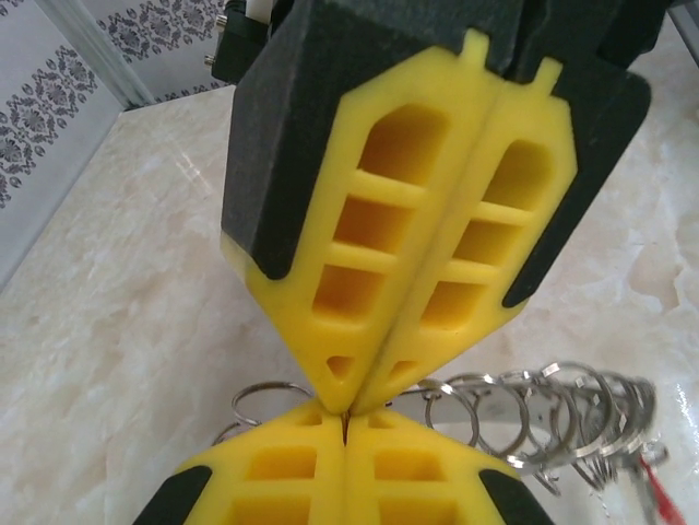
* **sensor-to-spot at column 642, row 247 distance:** 27.5 cm
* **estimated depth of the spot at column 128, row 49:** 67.1 cm
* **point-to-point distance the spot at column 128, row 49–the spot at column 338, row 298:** 77.2 cm
